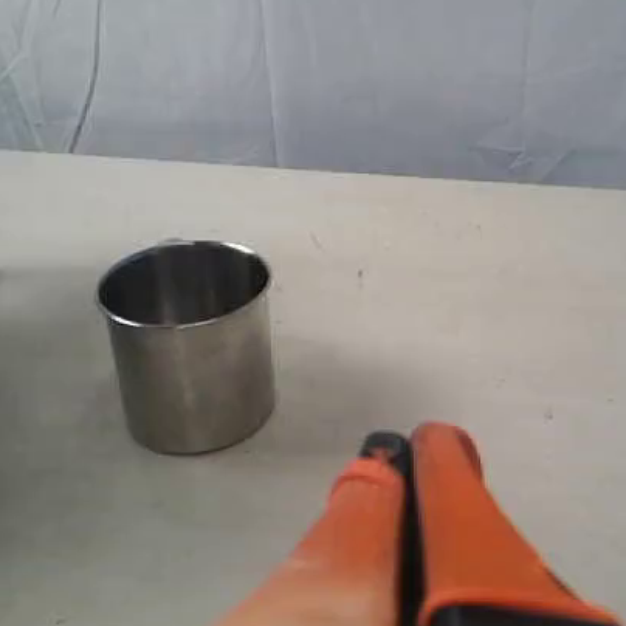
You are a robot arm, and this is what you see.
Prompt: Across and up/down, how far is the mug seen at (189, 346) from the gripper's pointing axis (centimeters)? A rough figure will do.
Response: left 10 / down 8

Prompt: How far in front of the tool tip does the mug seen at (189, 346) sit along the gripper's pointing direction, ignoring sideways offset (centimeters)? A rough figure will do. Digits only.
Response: 22

